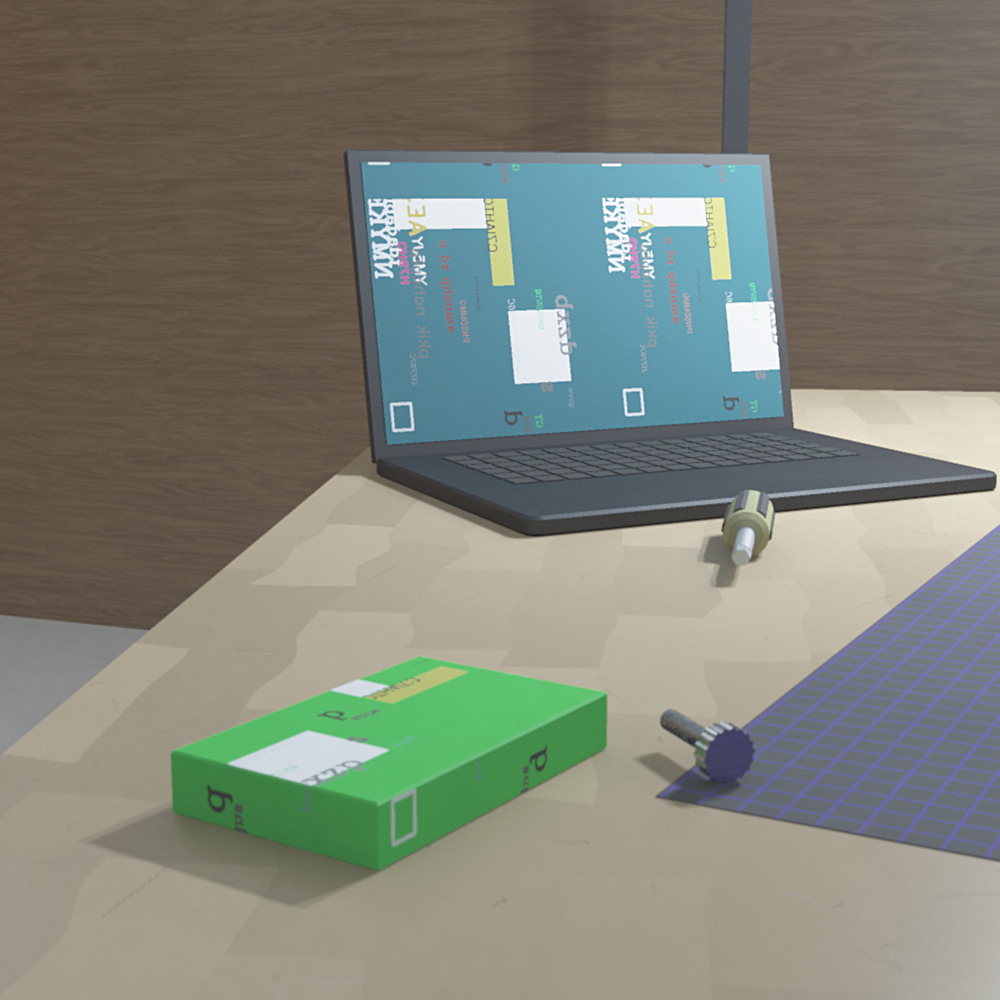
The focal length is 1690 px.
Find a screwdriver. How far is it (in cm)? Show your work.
Pixel: (748, 525)
Opposite edges: (722, 523), (772, 533)
Span in the image = sqrt((772 - 722)^2 + (533 - 523)^2) = 51 px
Actual span: about 2.7 cm
Depth = focal length * actual span / span in the image = 1690 * 2.7 / 51 = 89.5 cm
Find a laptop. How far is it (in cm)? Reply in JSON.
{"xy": [592, 342], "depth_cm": 121.4}
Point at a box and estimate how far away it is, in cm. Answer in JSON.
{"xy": [388, 759], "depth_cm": 51.9}
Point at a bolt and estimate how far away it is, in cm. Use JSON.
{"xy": [713, 746], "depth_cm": 55.2}
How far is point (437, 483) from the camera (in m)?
1.051
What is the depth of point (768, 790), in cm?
55.1
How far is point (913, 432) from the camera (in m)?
1.343
